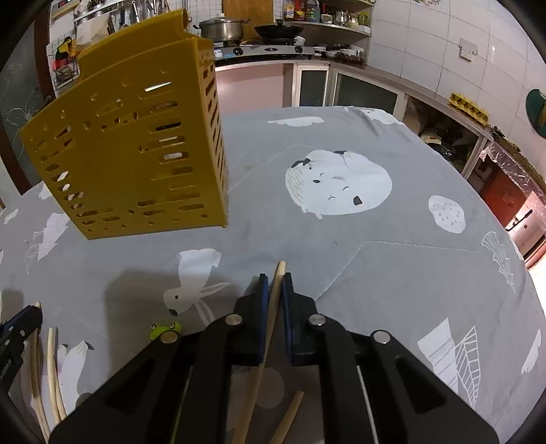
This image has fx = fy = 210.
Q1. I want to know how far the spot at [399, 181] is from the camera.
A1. around 7.6 in

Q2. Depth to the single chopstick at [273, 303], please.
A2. around 4.3 in

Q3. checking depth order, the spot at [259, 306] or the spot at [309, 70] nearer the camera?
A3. the spot at [259, 306]

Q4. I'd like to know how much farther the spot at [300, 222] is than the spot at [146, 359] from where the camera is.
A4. around 4.2 in

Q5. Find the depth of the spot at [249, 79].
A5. around 36.1 in

